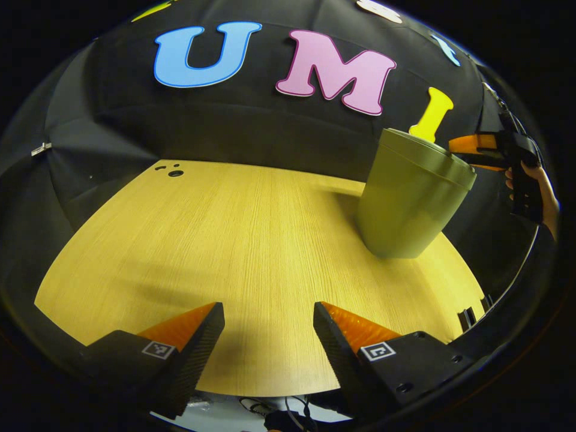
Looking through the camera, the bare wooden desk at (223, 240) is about 14.2 inches away.
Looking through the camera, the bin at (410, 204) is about 12.2 inches away.
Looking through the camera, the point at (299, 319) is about 9.8 inches away.
